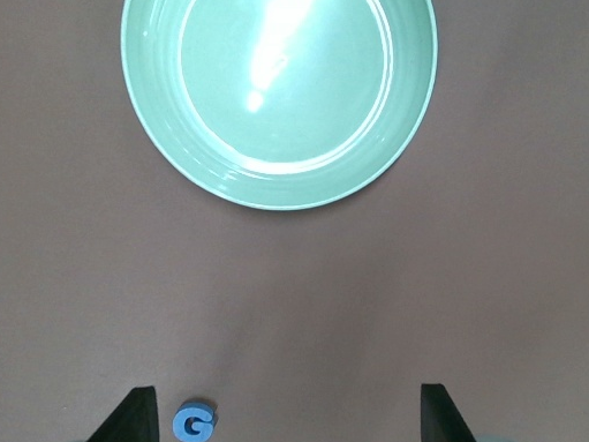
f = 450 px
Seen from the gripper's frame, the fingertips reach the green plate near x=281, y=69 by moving 13 mm to the left, 152 mm up and 158 mm forward.
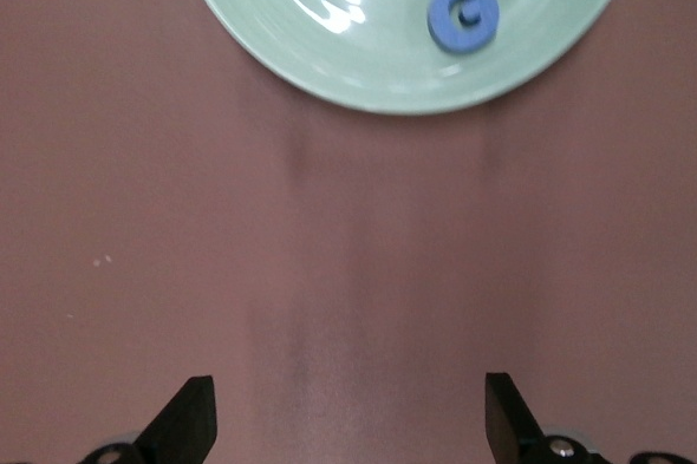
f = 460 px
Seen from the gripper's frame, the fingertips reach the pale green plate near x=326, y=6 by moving 14 mm to the left, 150 mm up and 66 mm forward.
